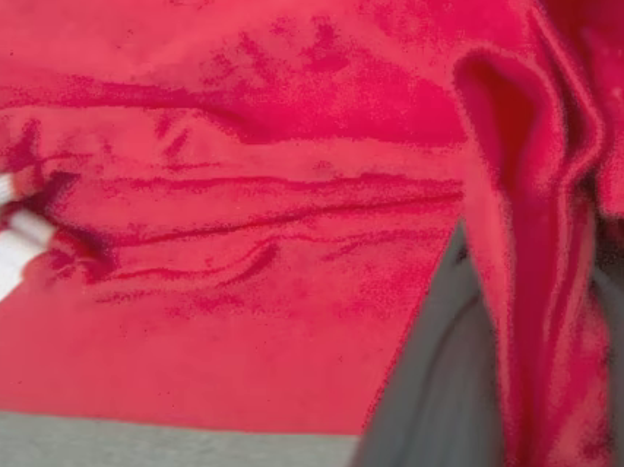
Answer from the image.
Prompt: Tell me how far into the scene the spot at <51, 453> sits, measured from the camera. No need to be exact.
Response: It's roughly 24 centimeters from the lens.

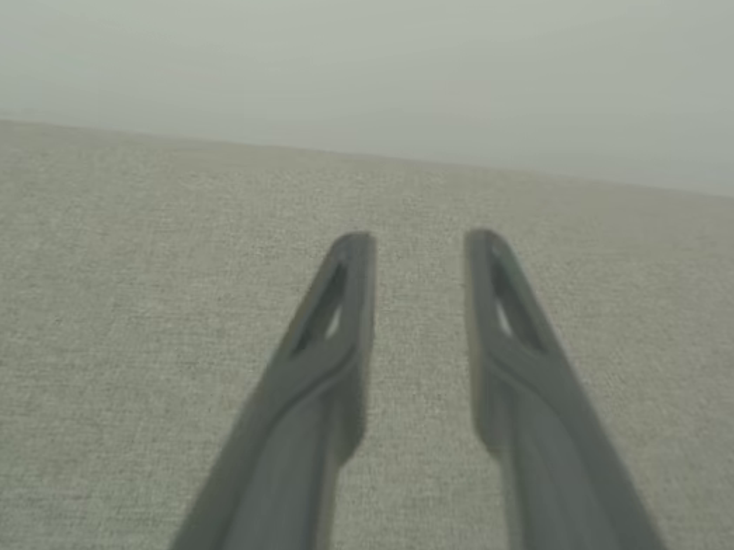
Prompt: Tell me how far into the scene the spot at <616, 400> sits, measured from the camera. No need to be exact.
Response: It's roughly 29 centimeters from the lens.

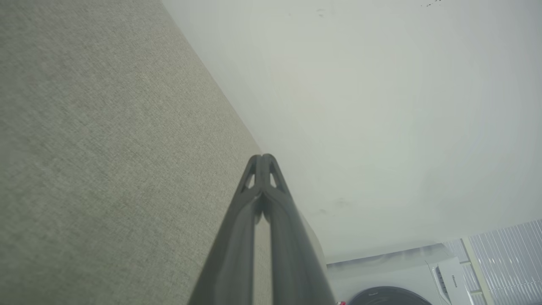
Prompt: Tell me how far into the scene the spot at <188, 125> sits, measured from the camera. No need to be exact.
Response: It's roughly 25 centimeters from the lens.

